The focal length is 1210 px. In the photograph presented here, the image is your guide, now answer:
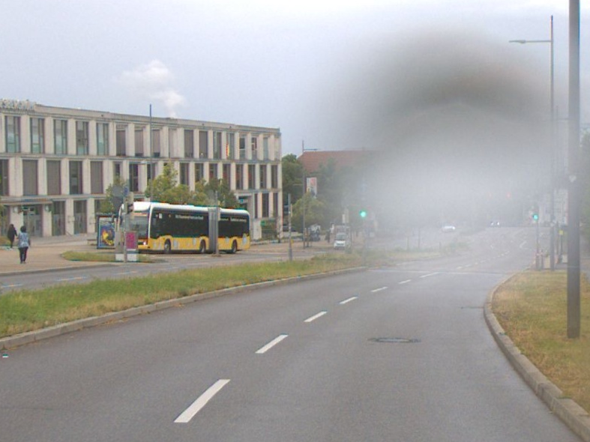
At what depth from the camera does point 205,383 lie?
41.5ft

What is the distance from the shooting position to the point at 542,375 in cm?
1293

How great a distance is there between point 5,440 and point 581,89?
1050 cm

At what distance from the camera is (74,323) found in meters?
19.4

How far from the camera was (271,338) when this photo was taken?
18791 millimetres

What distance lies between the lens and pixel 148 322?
2153 centimetres

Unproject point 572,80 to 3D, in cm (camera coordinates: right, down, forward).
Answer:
(392, -189, 1699)

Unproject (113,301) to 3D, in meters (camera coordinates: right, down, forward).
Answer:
(-3.45, 1.47, 23.22)

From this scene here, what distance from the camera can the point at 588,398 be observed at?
10.9m

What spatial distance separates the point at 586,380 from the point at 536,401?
1.04 m

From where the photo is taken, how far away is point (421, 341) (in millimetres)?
18553

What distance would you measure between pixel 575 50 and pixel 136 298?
12.4 meters

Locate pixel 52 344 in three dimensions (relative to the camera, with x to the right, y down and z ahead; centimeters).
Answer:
(-340, 165, 1708)

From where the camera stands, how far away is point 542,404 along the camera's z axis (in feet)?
37.4

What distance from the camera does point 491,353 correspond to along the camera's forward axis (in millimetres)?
16596

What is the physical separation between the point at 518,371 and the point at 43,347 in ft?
20.9
